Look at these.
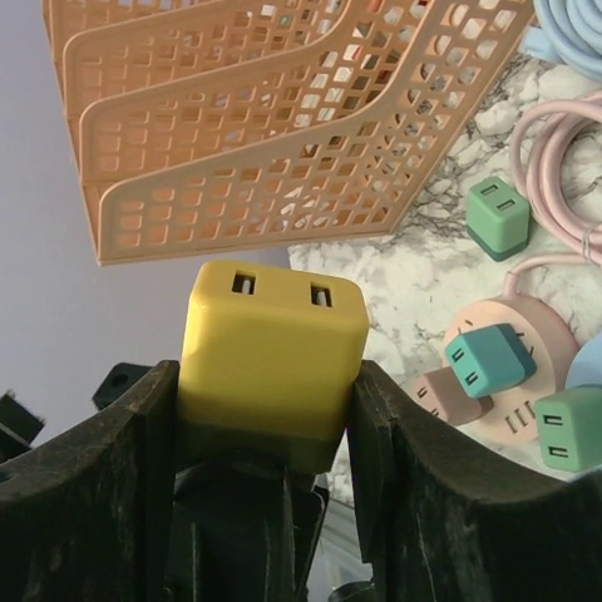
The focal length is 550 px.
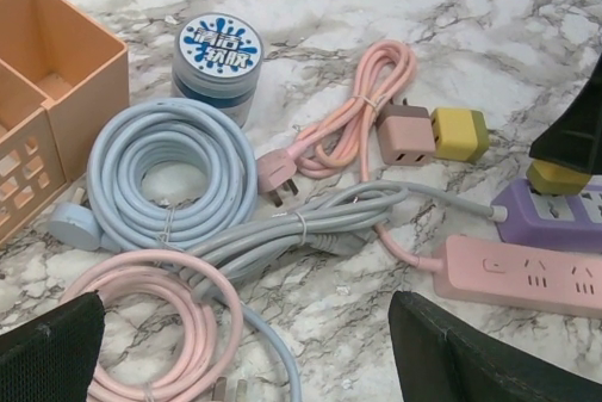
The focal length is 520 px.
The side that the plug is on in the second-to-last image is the right.
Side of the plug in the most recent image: right.
